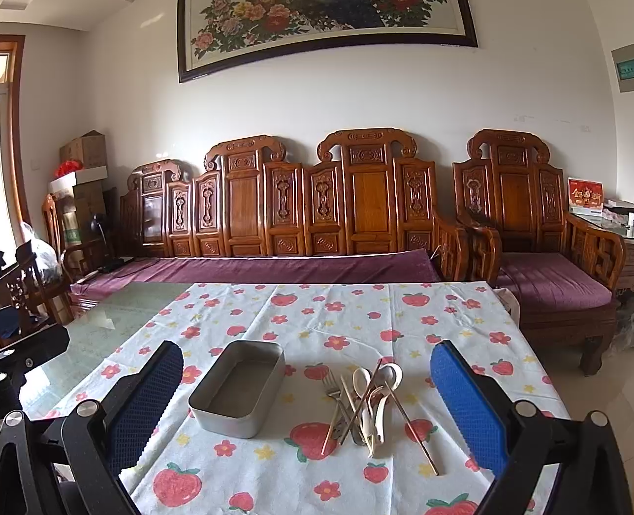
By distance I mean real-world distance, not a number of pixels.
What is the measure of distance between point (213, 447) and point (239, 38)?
195.3cm

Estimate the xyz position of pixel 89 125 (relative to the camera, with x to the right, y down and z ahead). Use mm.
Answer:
(-1883, -1118, 1822)

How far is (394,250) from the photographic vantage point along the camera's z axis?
5.019 feet

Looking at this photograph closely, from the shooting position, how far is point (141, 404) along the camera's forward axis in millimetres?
77

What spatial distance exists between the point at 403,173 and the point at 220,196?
3.444 feet

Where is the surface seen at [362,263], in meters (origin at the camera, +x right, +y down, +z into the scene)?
(0.210, 0.027, 1.405)

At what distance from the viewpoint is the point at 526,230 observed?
1.34 meters

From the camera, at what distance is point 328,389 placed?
0.53 metres

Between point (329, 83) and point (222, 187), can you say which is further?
point (222, 187)

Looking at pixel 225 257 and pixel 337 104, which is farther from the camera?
pixel 225 257

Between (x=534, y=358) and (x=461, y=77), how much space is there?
146.8cm

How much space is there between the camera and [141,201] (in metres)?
1.86

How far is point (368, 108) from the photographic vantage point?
1474 millimetres

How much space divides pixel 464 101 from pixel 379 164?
0.62 meters

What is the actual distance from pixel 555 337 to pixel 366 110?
1410 millimetres

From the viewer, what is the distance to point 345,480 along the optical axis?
336 millimetres

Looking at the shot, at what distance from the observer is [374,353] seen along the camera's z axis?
2.021 ft

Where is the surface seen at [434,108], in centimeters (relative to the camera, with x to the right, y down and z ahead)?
(63.2, -79.3, 139.7)

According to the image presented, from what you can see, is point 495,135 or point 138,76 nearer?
point 495,135

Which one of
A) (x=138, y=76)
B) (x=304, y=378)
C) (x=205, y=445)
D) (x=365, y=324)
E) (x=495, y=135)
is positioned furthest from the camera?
(x=138, y=76)

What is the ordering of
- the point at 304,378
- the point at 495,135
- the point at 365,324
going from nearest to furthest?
the point at 304,378, the point at 365,324, the point at 495,135

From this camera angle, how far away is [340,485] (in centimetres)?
32.8

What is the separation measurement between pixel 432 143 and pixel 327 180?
0.61 meters
